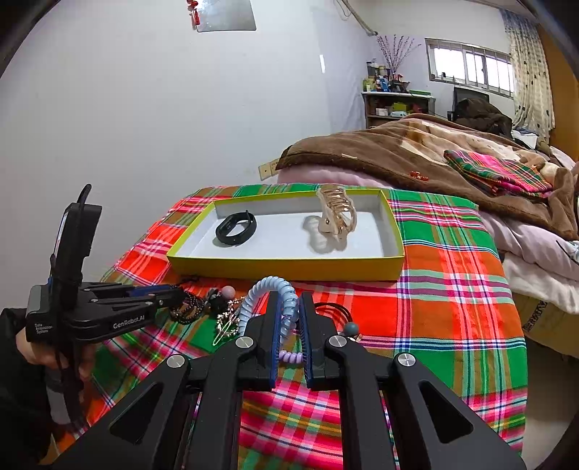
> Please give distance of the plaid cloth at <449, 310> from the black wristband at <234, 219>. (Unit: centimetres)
approximately 31.2 centimetres
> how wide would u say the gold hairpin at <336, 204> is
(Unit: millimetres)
approximately 38 millimetres
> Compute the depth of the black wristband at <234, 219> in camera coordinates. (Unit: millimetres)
approximately 340 millimetres
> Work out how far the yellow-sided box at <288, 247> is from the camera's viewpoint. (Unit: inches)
approximately 11.1 inches
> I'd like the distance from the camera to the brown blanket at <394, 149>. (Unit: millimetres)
approximately 563 millimetres
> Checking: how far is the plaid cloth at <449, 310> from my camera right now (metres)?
approximately 0.162 metres
